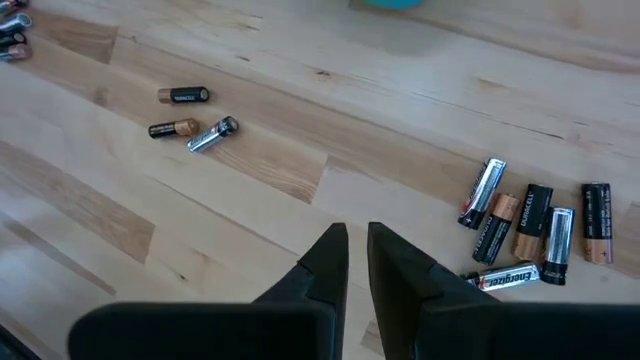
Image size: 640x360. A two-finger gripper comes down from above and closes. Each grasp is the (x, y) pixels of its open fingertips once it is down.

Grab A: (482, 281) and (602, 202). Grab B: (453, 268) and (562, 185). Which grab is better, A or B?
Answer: B

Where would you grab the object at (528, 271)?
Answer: [[456, 195], [582, 265]]

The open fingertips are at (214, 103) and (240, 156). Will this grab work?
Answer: Yes

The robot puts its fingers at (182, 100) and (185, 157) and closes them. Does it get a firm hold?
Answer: No

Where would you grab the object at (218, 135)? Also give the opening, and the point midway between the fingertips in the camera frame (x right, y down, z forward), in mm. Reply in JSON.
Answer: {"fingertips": [[193, 111], [198, 160]], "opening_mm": 46, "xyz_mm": [-118, -44, 301]}

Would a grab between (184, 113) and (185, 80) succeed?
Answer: Yes

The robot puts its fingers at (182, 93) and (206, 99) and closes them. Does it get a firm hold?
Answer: No

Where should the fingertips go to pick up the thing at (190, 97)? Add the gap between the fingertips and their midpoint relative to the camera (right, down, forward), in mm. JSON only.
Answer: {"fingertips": [[183, 113], [186, 81]], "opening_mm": 29, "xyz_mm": [-130, -80, 304]}

